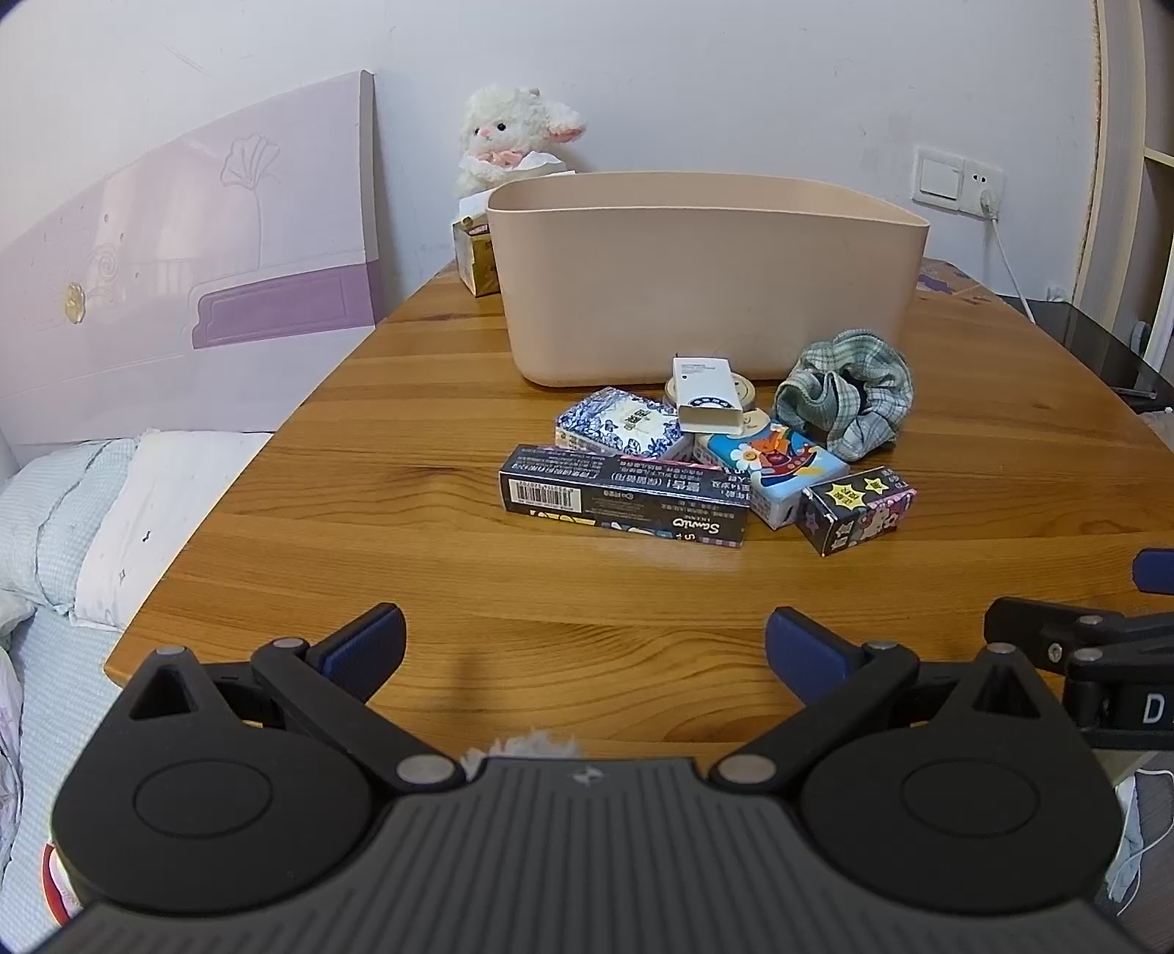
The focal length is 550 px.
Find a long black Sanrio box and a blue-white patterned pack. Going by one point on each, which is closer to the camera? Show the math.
Long black Sanrio box: at (624, 499), depth ~ 23.5 cm
Blue-white patterned pack: at (624, 425), depth ~ 27.1 cm
Comparison: 23.5 < 27.1
Closer: long black Sanrio box
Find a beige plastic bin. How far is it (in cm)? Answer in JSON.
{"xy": [704, 271], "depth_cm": 28.2}
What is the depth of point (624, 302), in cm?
29.5
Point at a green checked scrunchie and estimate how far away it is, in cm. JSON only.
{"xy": [847, 392], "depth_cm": 26.6}
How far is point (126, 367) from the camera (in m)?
0.765
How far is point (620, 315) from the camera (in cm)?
30.1
